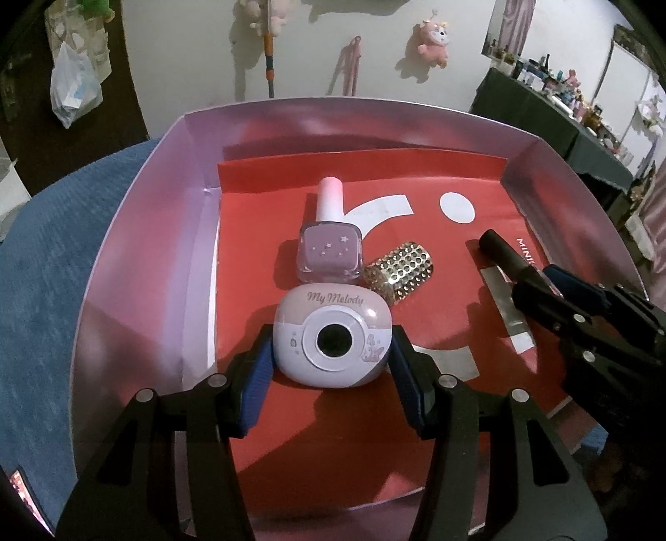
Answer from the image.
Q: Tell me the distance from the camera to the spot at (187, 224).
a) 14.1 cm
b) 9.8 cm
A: a)
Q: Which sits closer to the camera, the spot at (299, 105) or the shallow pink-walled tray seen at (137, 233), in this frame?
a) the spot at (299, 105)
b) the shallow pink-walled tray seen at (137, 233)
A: b)
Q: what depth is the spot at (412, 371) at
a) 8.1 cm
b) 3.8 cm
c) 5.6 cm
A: a)
